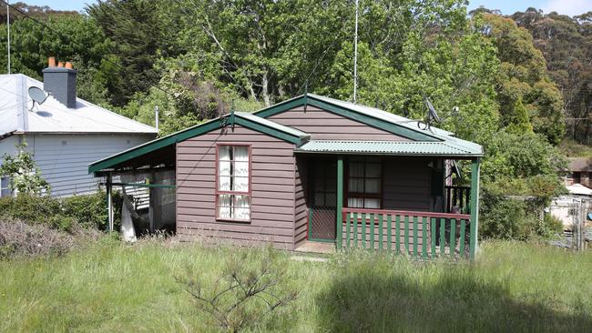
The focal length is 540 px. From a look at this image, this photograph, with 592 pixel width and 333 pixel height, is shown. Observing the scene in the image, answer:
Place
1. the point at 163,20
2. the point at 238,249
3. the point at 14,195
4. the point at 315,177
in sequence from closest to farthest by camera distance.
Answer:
1. the point at 238,249
2. the point at 315,177
3. the point at 14,195
4. the point at 163,20

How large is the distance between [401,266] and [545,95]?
1614 inches

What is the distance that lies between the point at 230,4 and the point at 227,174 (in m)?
20.2

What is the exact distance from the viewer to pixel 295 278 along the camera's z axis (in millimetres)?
8664

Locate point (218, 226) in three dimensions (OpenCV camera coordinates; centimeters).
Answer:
(-181, 139, 1266)

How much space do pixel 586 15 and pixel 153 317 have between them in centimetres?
8170

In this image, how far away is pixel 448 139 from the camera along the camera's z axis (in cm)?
1190

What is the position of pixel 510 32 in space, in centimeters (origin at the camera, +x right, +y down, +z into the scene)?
(1887, -1182, 4791)

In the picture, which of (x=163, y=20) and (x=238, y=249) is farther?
(x=163, y=20)

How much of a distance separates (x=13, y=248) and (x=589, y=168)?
44.9 m

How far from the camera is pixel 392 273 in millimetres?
8594

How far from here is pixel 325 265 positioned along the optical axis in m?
9.89

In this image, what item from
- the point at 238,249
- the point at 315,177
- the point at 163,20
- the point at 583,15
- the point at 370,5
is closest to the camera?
the point at 238,249

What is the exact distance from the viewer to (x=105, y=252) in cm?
1045

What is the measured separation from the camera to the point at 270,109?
13.3 m

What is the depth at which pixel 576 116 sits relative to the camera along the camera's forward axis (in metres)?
60.2

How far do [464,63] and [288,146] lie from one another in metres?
13.3

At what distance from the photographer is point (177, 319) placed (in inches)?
263

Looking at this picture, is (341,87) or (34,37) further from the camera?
(34,37)

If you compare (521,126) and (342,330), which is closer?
(342,330)

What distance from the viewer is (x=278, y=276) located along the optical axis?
715 cm

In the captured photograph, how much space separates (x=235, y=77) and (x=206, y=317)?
24784mm

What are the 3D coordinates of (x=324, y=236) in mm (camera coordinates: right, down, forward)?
(682, 1656, 12945)
